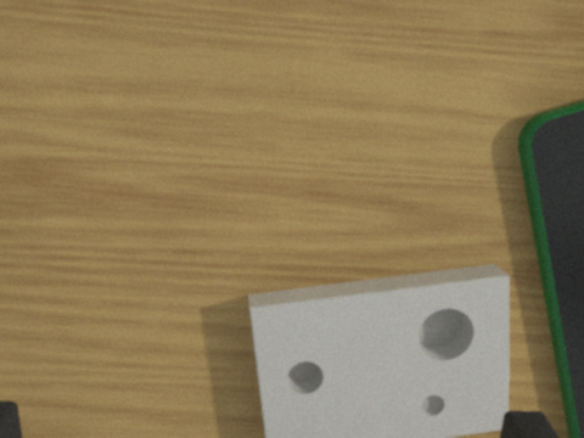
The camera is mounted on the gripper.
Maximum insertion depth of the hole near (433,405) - 4 mm
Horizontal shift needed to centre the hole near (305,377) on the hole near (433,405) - 53 mm
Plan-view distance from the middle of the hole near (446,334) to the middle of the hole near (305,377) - 57 mm
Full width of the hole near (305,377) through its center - 14 mm
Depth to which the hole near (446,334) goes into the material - 11 mm
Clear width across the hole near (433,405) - 9 mm
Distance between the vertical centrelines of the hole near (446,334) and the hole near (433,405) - 31 mm
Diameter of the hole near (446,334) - 22 mm
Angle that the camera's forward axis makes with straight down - 16 deg
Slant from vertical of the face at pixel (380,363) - 90 deg
